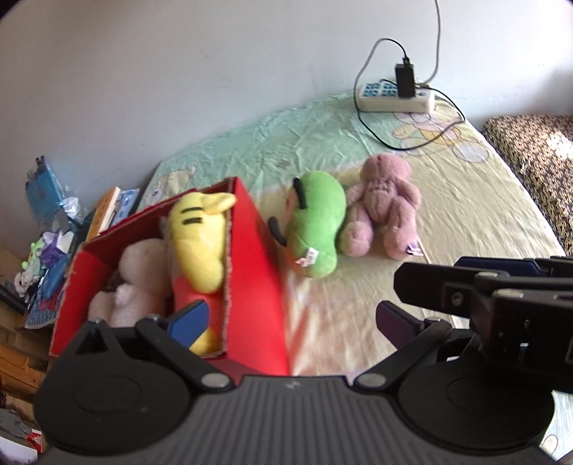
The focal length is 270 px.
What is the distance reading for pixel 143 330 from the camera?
0.261 feet

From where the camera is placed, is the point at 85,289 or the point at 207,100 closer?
the point at 85,289

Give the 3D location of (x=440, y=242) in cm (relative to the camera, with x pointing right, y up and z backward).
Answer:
(17.8, -0.5, -29.5)

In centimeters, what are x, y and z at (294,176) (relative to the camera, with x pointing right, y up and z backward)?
(-0.2, 10.7, -45.3)

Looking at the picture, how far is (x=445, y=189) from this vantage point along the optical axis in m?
0.337

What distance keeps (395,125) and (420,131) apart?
54 millimetres

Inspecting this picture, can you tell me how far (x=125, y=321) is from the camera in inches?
8.88

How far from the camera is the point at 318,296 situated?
30.7 cm

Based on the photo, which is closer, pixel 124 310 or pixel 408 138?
pixel 124 310

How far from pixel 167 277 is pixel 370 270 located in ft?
0.766

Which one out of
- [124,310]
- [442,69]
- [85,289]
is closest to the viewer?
[124,310]

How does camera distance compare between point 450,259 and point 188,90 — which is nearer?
point 450,259

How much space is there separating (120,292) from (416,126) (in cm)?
53.2

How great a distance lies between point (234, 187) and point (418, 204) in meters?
0.216

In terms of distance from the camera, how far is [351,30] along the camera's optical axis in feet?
1.540

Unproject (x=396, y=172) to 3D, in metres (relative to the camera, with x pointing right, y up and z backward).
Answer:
(0.129, 0.085, -0.321)

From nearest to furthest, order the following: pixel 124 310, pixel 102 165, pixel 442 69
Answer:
pixel 124 310 < pixel 442 69 < pixel 102 165

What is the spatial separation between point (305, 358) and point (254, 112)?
1.951 feet

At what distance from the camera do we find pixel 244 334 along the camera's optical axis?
19.1 cm

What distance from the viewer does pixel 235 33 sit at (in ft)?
1.514

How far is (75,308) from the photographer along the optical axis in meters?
0.276

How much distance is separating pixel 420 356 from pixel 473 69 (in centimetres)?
81.7

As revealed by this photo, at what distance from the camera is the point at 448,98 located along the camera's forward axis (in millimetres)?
438
